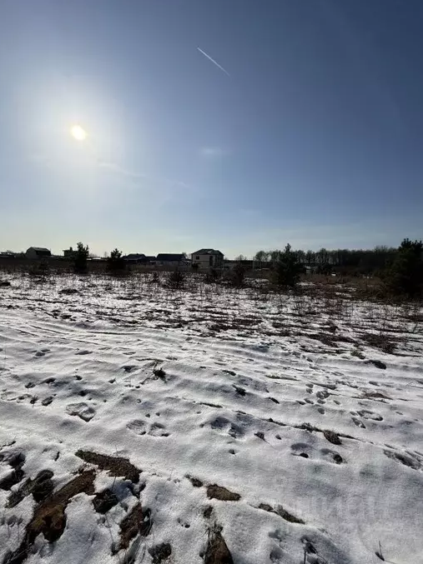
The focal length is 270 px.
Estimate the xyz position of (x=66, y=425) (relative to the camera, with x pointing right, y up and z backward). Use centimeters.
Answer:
(-171, -169, -319)

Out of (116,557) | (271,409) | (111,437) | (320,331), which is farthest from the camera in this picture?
(320,331)

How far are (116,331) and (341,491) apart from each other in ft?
17.8

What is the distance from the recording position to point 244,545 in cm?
203

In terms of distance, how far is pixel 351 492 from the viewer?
2541 millimetres

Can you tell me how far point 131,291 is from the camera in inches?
535

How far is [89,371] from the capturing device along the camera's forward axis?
4435 millimetres

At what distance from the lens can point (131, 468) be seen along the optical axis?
2625mm

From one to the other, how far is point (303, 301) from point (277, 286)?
5462 millimetres

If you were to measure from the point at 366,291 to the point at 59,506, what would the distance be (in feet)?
59.5

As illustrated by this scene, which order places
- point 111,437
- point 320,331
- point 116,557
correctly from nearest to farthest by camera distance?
point 116,557 → point 111,437 → point 320,331

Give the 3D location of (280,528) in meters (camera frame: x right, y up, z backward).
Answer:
(0.53, -1.90, -2.15)

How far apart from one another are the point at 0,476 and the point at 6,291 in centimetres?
1150

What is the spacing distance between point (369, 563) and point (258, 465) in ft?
3.35

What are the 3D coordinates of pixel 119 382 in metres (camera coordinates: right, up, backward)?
(-1.41, -1.55, -4.14)

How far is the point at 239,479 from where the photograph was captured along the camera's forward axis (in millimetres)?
2591

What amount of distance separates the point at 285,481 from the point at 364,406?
6.35 feet

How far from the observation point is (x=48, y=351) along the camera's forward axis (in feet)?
17.0

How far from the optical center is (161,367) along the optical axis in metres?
4.62

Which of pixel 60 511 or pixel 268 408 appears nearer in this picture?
pixel 60 511

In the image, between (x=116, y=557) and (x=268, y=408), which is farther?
(x=268, y=408)

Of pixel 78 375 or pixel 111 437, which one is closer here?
pixel 111 437

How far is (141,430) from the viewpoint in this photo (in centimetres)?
320
